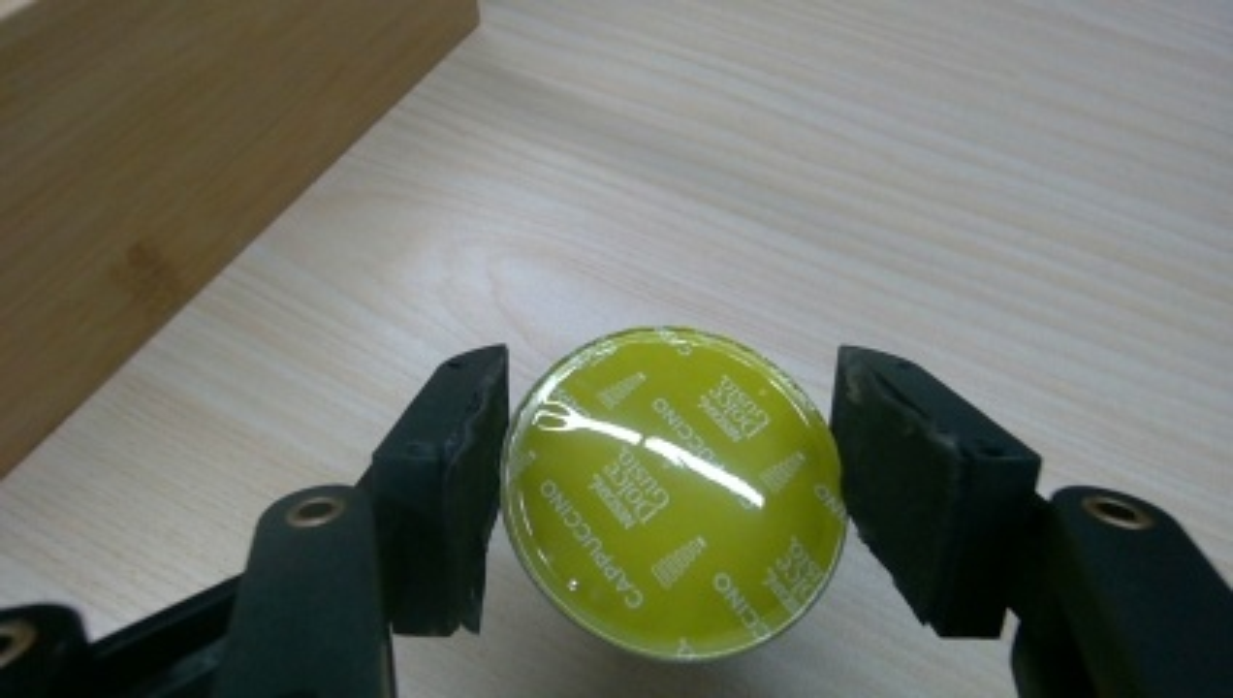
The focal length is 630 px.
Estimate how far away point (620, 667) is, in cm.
12.7
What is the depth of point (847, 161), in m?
0.208
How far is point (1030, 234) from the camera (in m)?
0.196
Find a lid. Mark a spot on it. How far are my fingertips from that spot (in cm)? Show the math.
Where the fingertips would meet: at (665, 385), depth ~ 11.2 cm
Lid: at (673, 507), depth ~ 8.1 cm
Forward = object depth - fingertip depth = 8.1 - 11.2 = -3.1 cm
Right of the fingertips ~ -0.1 cm
Down from the fingertips ~ 1.4 cm
Straight-line distance = sqrt(forward**2 + right**2 + down**2) = sqrt((-3.1)**2 + (-0.1)**2 + 1.4**2) = 3.4 cm
